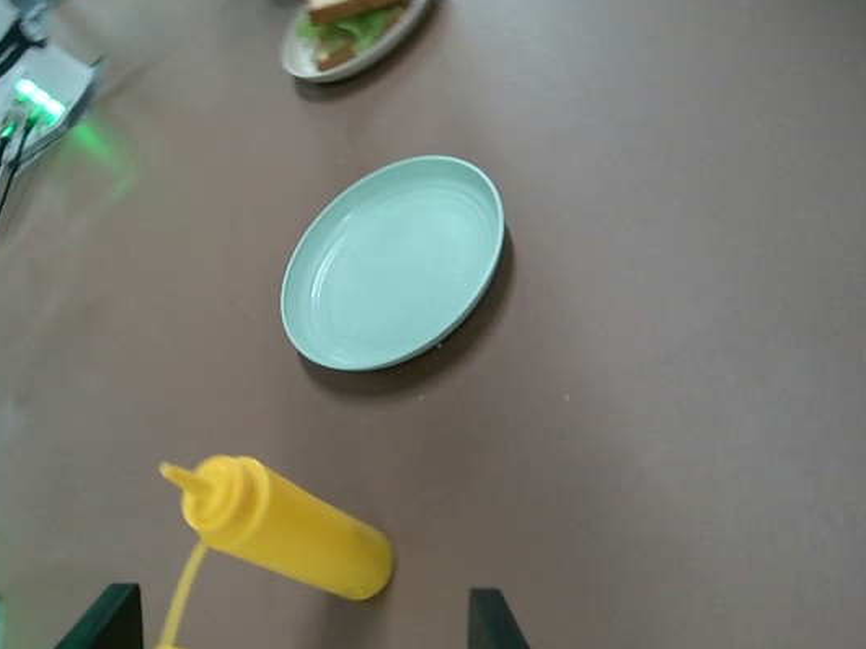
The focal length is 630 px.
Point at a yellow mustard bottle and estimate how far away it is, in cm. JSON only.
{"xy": [247, 512], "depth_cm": 30.0}
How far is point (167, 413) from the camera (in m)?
0.597
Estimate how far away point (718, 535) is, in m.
0.314
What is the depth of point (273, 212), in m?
0.652
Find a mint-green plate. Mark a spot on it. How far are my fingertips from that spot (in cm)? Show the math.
Where the fingertips would meet: at (309, 607), depth: about 16.4 cm
Mint-green plate: at (397, 261), depth: about 51.4 cm
Ahead = object depth - fingertip depth = 51.4 - 16.4 = 35.0 cm
Right of the fingertips: about 4.8 cm
Down from the fingertips: about -15.4 cm
Total distance = sqrt(ahead^2 + right^2 + down^2) = sqrt(35.0^2 + 4.8^2 + (-15.4)^2) = 38.5 cm
